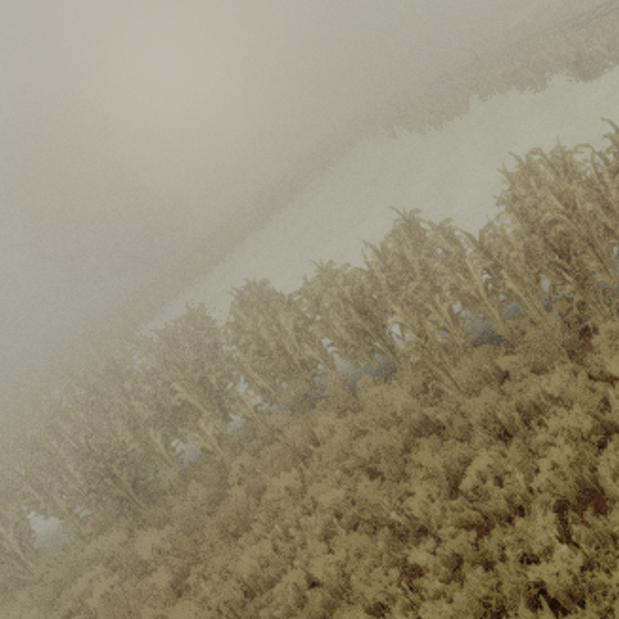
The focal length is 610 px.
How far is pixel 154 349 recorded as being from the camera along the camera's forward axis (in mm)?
22101

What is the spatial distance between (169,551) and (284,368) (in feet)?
14.3

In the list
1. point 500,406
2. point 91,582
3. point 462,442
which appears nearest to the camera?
point 500,406

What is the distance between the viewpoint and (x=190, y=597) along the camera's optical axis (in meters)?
9.66

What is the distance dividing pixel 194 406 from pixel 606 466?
33.8 feet

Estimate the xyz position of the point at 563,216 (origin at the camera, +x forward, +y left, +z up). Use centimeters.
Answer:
(887, -392, 145)

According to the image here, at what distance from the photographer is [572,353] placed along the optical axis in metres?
8.36

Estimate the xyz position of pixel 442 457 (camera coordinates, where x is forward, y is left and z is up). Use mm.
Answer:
(7892, -1726, -1837)

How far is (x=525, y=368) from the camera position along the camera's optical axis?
8312 mm

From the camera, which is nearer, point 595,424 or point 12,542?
point 595,424

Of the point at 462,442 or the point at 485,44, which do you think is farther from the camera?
the point at 485,44

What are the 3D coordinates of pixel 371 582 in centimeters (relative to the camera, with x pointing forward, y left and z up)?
(704, -73, -293)

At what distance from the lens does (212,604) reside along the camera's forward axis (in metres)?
8.51

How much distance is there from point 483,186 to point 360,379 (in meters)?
9.82

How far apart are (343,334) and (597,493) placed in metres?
6.21

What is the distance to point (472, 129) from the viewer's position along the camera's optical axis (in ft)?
88.0

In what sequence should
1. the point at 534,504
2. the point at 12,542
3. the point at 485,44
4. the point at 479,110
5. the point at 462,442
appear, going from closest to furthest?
the point at 534,504 < the point at 462,442 < the point at 12,542 < the point at 479,110 < the point at 485,44
